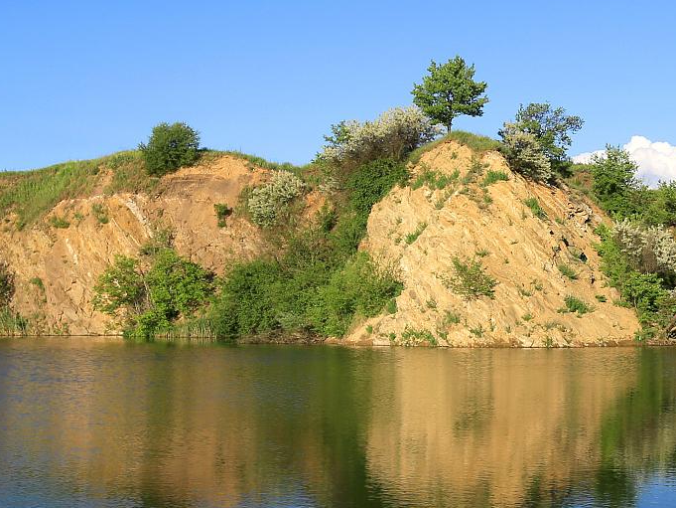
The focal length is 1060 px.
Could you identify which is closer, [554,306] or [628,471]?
[628,471]

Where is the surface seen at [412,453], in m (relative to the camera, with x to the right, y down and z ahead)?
(1.33, 3.58, 18.85)

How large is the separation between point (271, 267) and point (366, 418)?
96.0ft

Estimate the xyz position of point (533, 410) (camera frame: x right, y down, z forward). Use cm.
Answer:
(449, 359, 2434)

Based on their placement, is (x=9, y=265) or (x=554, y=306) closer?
(x=554, y=306)

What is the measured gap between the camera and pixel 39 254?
60032 millimetres

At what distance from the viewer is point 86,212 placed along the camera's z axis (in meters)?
60.5

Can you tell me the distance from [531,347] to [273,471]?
1076 inches

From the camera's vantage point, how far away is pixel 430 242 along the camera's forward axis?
47.2 m

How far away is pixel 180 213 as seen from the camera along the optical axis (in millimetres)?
59221

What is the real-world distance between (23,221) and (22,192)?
2558 millimetres

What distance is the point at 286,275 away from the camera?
51.6 m

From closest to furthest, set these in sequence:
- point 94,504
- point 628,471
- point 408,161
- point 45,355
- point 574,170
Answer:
point 94,504, point 628,471, point 45,355, point 408,161, point 574,170

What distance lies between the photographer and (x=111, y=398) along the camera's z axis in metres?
26.7

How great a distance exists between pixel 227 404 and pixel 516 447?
331 inches

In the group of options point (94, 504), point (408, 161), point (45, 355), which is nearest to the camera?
point (94, 504)

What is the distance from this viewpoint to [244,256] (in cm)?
5673

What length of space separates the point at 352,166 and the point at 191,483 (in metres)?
39.2

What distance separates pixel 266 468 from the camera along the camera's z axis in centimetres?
1750

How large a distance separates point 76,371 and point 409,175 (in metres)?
22.5

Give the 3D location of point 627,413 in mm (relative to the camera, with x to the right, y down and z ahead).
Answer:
(6559, 3608, 24045)

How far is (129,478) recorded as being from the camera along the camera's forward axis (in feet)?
54.8
